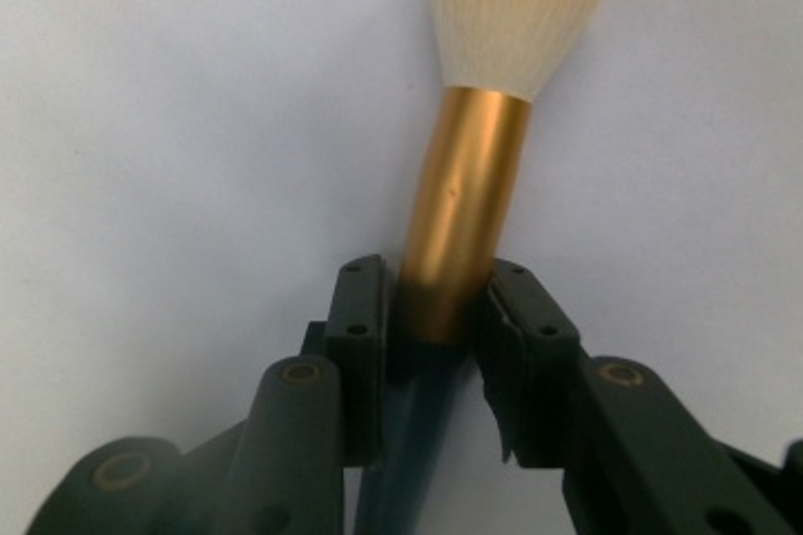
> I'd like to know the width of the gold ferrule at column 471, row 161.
14 millimeters.
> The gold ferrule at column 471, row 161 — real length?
41 millimeters.
